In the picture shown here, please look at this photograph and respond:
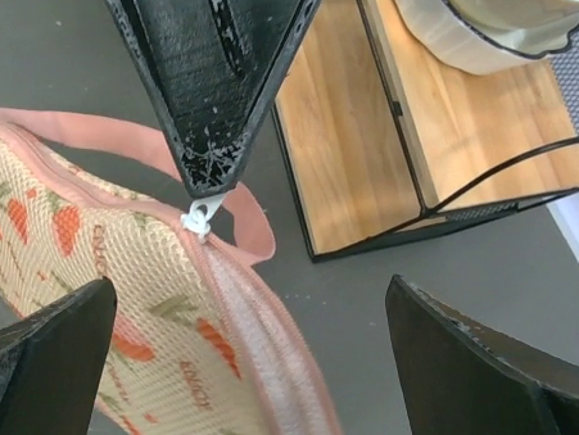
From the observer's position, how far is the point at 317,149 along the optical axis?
0.473 metres

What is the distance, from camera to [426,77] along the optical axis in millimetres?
337

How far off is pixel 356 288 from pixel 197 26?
37.7 centimetres

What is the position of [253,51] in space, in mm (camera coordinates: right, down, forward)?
(-9, -40, 122)

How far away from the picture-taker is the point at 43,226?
189 mm

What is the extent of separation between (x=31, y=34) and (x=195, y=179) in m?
0.360

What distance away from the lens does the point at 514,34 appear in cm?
32.1

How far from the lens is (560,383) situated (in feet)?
0.261

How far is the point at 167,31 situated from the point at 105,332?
0.083 m

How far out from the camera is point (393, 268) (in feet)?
1.611

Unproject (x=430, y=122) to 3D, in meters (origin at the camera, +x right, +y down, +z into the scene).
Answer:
(0.090, -0.061, 0.328)

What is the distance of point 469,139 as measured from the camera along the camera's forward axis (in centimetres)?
33.8

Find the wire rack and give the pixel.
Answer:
(347, 130)

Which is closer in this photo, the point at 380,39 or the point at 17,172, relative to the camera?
the point at 17,172

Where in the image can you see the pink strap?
[116, 136]

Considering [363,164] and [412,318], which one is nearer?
[412,318]

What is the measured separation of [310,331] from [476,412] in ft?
1.158

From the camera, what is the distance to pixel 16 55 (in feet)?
1.301
